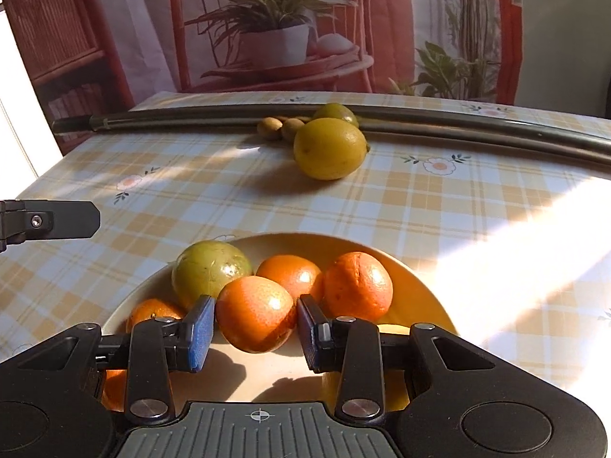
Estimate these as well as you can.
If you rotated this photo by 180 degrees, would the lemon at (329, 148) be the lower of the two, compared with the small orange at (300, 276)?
Yes

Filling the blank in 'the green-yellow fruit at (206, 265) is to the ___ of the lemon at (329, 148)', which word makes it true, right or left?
Left

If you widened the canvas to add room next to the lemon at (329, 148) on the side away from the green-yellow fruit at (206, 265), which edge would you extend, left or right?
Right

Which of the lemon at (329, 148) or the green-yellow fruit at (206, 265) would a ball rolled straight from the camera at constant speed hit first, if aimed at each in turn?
The green-yellow fruit

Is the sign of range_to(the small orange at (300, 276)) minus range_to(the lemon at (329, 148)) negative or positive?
Negative

